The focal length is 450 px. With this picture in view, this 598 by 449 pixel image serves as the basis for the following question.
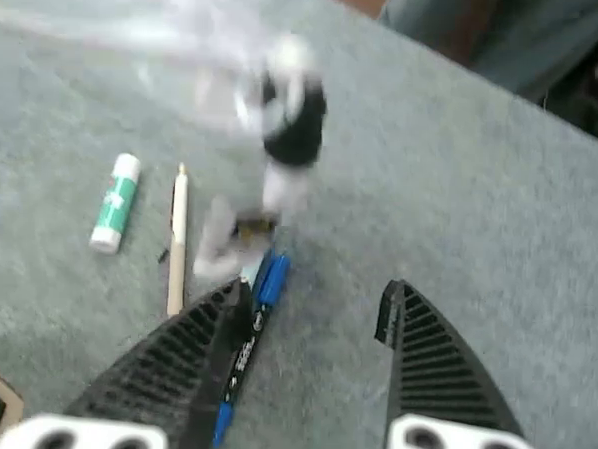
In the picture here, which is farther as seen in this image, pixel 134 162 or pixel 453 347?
pixel 134 162

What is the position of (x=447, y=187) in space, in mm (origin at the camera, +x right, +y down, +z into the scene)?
(136, -34, 422)

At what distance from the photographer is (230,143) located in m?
0.414

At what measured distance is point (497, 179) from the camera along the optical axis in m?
0.434

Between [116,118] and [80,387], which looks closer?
[80,387]

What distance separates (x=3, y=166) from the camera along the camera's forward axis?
1.219 feet

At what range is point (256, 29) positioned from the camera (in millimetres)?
497

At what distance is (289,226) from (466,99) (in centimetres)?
25.0

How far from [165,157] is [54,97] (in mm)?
124

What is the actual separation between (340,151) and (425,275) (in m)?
0.138

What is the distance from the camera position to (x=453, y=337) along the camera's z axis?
0.102 meters

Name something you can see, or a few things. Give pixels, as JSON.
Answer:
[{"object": "blue pen", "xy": [256, 320]}]

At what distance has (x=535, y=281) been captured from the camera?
0.384 metres

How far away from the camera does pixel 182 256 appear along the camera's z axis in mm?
345

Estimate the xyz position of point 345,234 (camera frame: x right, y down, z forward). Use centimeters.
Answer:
(3.9, 0.8, 38.3)

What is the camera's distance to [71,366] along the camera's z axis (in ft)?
0.997

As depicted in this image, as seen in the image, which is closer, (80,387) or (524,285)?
(80,387)

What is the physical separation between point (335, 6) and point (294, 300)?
0.367 metres
